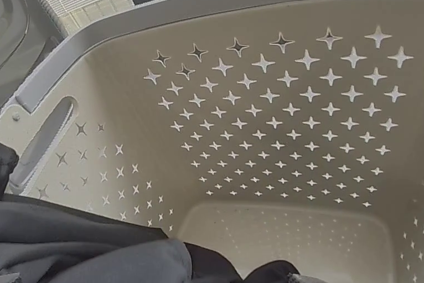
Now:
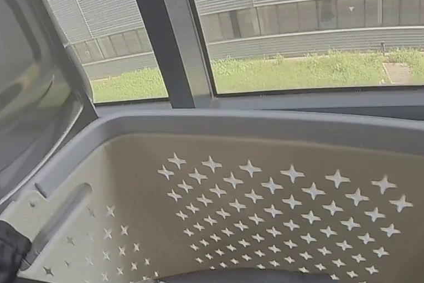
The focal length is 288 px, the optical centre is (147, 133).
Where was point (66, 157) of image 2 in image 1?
[45, 69]
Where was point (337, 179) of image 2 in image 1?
[329, 39]
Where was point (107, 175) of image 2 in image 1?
[92, 89]
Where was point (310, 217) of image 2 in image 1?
[309, 94]
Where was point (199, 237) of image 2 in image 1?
[199, 149]
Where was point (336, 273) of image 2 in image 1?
[346, 163]
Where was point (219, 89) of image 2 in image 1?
hidden
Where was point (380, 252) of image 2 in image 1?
[388, 124]
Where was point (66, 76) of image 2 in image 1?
[41, 25]
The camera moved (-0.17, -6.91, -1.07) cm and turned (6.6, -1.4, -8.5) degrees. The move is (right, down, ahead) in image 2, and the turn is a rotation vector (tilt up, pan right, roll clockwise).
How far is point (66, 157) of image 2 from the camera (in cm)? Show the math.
In image 1: (45, 69)
Lens distortion: too large to triangulate
Depth: about 28.7 cm
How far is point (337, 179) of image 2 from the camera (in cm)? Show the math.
In image 1: (329, 39)
Lens distortion: too large to triangulate
Depth: about 21.8 cm
